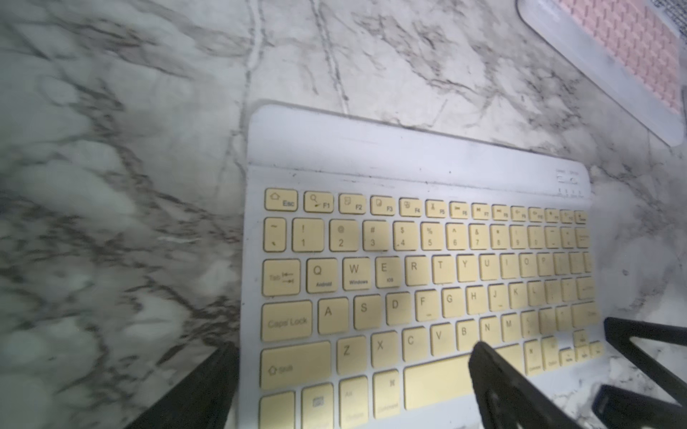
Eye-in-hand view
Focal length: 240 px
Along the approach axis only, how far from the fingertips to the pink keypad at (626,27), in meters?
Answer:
That'd be 0.213 meters.
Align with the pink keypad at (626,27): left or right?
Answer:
Right, no doubt.
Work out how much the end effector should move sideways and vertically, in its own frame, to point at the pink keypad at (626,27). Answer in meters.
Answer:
The alignment correction needed for the pink keypad at (626,27) in gripper coordinates is 0.257 meters to the right and 0.137 meters up.
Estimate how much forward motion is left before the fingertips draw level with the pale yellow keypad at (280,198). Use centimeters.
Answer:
3.2 centimeters in the pointing direction.
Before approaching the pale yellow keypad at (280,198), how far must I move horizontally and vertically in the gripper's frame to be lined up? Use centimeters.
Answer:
The gripper should go 3.0 centimeters to the left and 4.9 centimeters up.
